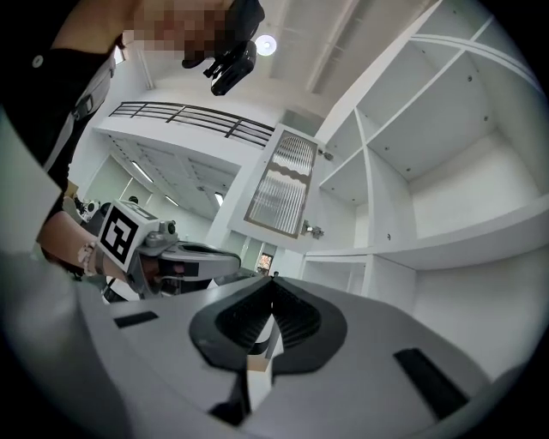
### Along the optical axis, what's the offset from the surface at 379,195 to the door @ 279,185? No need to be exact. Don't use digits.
Twenty-seven centimetres.

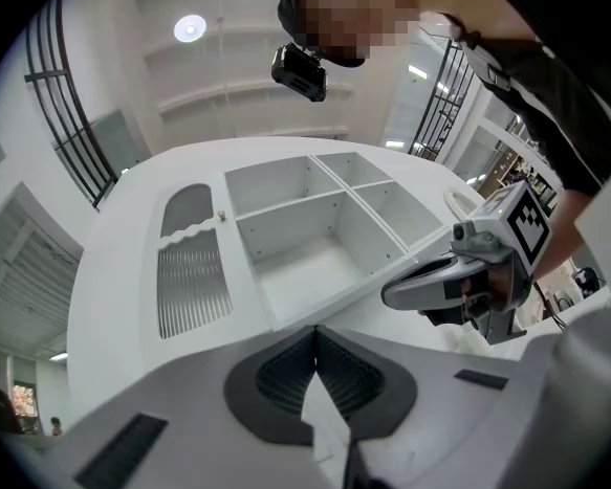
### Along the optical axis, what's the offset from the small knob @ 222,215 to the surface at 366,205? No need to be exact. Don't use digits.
Ten centimetres.

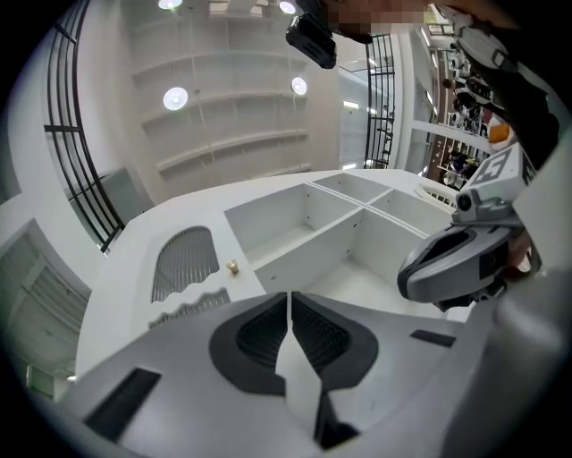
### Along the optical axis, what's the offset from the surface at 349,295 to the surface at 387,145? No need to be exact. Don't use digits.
Two hundred ninety-three centimetres.

